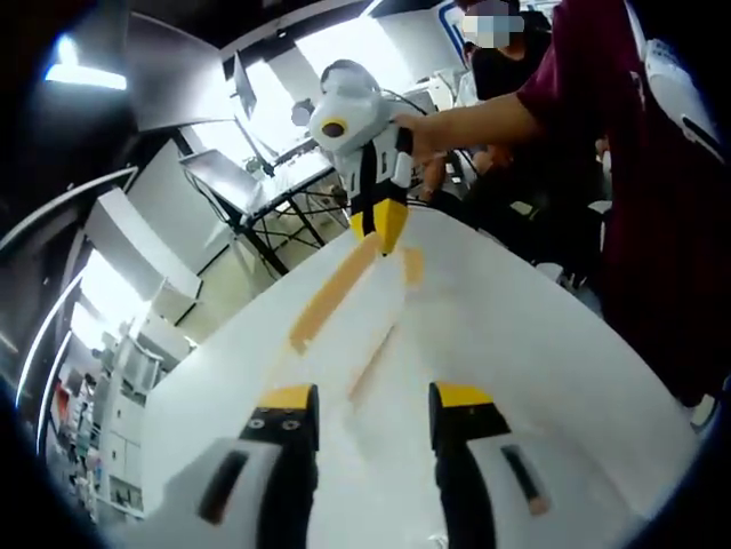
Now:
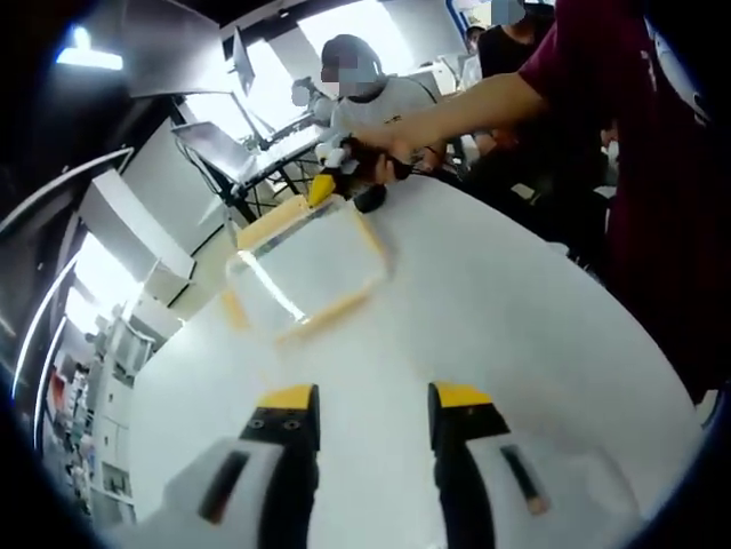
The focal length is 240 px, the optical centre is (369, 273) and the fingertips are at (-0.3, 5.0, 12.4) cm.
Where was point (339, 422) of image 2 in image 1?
[345, 430]
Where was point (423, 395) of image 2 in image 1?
[424, 396]
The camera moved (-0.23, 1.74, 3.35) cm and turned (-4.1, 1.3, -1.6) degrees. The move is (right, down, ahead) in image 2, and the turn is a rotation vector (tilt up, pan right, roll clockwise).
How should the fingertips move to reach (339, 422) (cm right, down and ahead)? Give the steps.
Same point in image 1: (345, 430)
Lens distortion: too large to triangulate
Depth by eye ~ 21.0 cm
Right of the camera ~ -3.1 cm
Down from the camera ~ 15.3 cm
Offset = (right, down, depth) - fingertips = (-3.1, 15.3, 21.0) - (-0.3, 5.0, 12.4) = (-2.8, 10.3, 8.6) cm
Would the fingertips close on that exact spot? no
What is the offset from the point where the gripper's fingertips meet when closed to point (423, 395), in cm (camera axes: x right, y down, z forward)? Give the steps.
Same point in image 1: (424, 396)
Lens distortion: too large to triangulate
Depth by eye ~ 19.8 cm
Right of the camera ~ 5.0 cm
Down from the camera ~ 11.3 cm
Offset = (right, down, depth) - fingertips = (5.0, 11.3, 19.8) - (-0.3, 5.0, 12.4) = (5.3, 6.3, 7.4) cm
Would the fingertips close on that exact spot? no
